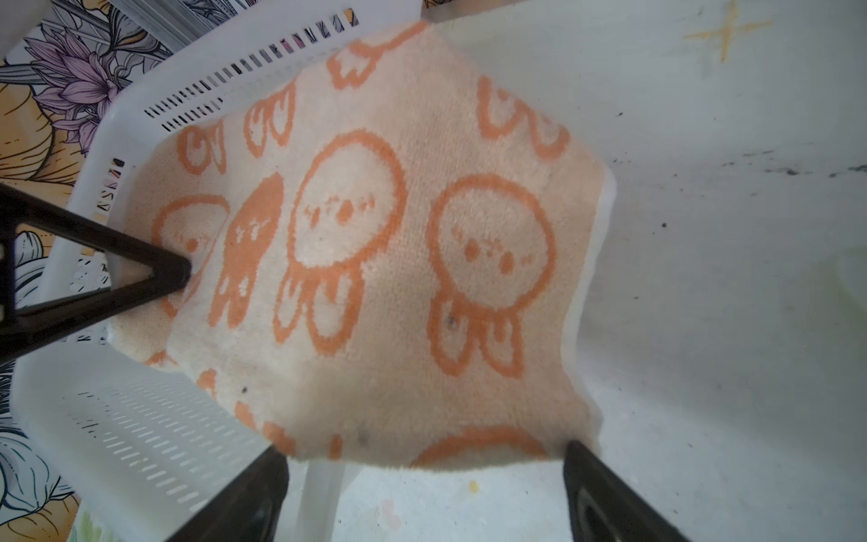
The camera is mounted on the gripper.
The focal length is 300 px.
> If a hook dragged the white basket at 146,446 horizontally until it lined up with the picture's centre, would it move right or left?
a. right b. left
a.
> If this image were projected onto a see-through screen, is the white basket at 146,446 on the left or right for viewers behind the screen?
a. left b. right
b.
